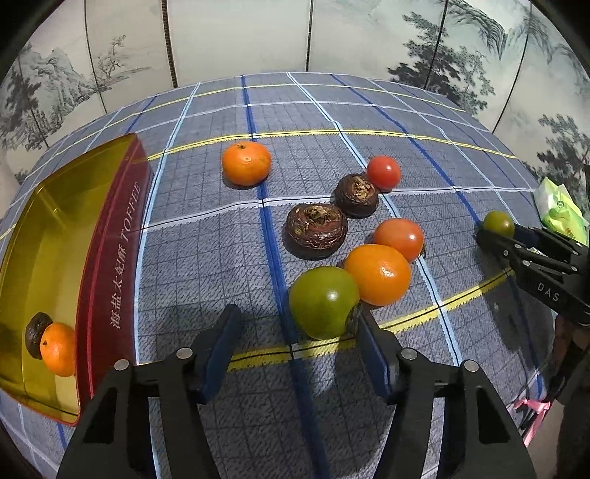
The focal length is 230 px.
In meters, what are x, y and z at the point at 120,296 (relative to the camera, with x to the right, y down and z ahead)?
(-0.109, 0.029, 0.107)

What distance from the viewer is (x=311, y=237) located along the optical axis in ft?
0.44

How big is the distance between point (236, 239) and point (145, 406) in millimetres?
118

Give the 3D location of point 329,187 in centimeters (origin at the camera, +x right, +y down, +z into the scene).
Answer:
(2.9, -5.3, 18.8)

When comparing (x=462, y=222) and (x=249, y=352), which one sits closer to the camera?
(x=249, y=352)

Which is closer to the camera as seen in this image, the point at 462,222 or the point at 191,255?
the point at 191,255

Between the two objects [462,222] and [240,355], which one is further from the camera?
[462,222]

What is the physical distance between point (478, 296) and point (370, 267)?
0.371 feet

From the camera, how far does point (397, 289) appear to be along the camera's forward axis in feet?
0.37

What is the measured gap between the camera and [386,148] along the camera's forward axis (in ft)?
0.77

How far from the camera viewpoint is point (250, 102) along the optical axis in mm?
293

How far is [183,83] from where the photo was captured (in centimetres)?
59.1

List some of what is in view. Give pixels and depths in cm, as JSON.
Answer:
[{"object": "orange tomato", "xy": [378, 275], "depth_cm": 11.2}]

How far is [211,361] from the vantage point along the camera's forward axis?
0.232 ft

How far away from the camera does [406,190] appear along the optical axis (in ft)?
0.63

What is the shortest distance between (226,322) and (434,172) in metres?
0.26

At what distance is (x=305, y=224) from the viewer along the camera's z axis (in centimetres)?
13.7

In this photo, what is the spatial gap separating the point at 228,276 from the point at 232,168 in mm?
84
